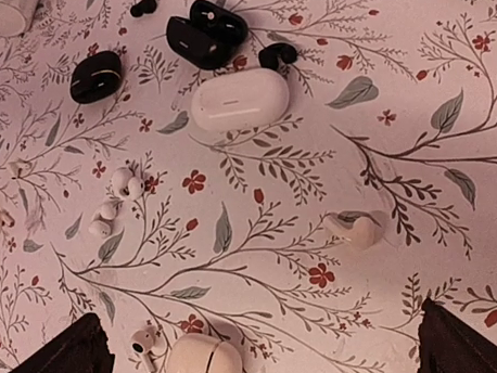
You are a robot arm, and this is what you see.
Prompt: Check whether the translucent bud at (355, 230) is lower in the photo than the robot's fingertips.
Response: No.

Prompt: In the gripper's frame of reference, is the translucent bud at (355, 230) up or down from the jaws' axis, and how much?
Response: 32 mm down.

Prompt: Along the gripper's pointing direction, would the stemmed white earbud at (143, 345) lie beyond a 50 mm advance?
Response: Yes.

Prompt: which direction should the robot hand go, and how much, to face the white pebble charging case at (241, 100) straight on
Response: 11 mm left, 16 mm up.

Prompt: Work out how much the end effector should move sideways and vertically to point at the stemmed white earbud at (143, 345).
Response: 74 mm left, 114 mm down.

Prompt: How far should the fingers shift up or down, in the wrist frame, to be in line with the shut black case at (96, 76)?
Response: 18 mm up.

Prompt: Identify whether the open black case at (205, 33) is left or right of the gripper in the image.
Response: Left.

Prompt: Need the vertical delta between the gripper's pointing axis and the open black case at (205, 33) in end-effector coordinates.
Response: 52 mm up.

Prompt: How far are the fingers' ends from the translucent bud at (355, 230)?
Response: ~106 mm.

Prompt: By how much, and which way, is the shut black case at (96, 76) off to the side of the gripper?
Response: 138 mm left.

